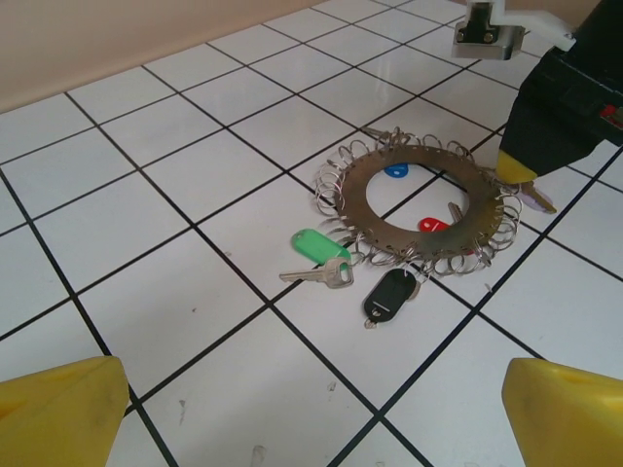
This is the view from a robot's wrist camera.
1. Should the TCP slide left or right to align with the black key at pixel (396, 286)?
right
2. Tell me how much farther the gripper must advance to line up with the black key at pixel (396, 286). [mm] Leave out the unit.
157
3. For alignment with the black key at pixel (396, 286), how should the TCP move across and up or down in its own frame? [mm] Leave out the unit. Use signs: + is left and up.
-58, -79
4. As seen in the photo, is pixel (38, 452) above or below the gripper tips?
Below.
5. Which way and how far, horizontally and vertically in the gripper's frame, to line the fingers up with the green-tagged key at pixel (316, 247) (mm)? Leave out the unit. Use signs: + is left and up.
-3, -67
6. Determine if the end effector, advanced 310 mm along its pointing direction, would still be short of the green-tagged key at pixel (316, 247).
Nope.
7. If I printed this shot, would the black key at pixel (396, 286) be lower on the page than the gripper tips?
Nope.
